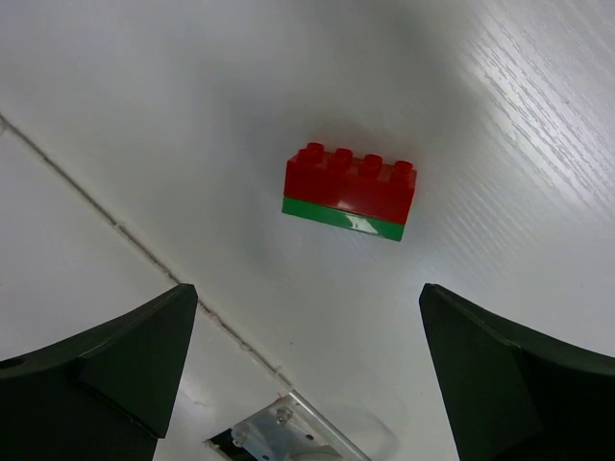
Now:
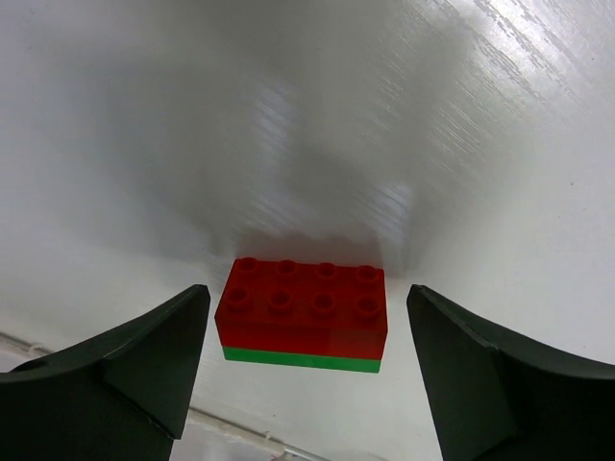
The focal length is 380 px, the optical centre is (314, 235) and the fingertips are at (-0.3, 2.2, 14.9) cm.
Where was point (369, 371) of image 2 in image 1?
[392, 238]
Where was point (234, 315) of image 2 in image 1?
[300, 162]
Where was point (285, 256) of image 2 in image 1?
[344, 145]
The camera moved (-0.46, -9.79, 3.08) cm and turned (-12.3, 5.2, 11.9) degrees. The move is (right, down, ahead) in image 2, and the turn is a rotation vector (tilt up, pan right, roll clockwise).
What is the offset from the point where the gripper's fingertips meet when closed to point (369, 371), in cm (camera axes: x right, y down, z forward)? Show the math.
In image 1: (392, 238)
Lens distortion: small
With the camera's turn undone = (392, 238) rotated by (12.3, -5.2, -11.9) degrees = (349, 143)
Shift in y = 143 - 371 = -228 px
Pixels from centre = 143 - 235 = -92 px
Depth = (focal length · move down - pixels from centre · move ahead) / shift = (380 · (-9.79) - (-92) · 3.08) / (-228) = (-3720.2 - (-283.36)) / (-228) = -3436.84 / (-228) = 15.1 cm
Right of the camera = (x - centre x) · depth / focal length = (369 - 314) · 15.1 / 380 = 2.2 cm
Down from the camera = (y - centre y) · depth / focal length = (371 - 235) · 15.1 / 380 = 5.4 cm
Offset = (right, down, depth) - fingertips = (2.2, 5.4, 15.1) - (-0.3, 2.2, 14.9) = (2.5, 3.2, 0.2) cm
Between the fingers? no
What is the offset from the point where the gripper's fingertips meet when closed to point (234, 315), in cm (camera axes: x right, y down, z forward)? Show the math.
In image 1: (300, 162)
Lens distortion: small
With the camera's turn undone = (300, 162) rotated by (12.3, -5.2, -11.9) degrees = (238, 80)
Shift in y = 80 - 315 = -235 px
Pixels from centre = 80 - 235 = -155 px
Depth = (focal length · move down - pixels from centre · move ahead) / shift = (380 · (-9.79) - (-155) · 3.08) / (-235) = (-3720.2 - (-477.4)) / (-235) = -3242.8 / (-235) = 13.8 cm
Right of the camera = (x - centre x) · depth / focal length = (234 - 314) · 13.8 / 380 = -2.9 cm
Down from the camera = (y - centre y) · depth / focal length = (315 - 235) · 13.8 / 380 = 2.9 cm
Offset = (right, down, depth) - fingertips = (-2.9, 2.9, 13.8) - (-0.3, 2.2, 14.9) = (-2.6, 0.7, -1.1) cm
Between the fingers? maybe
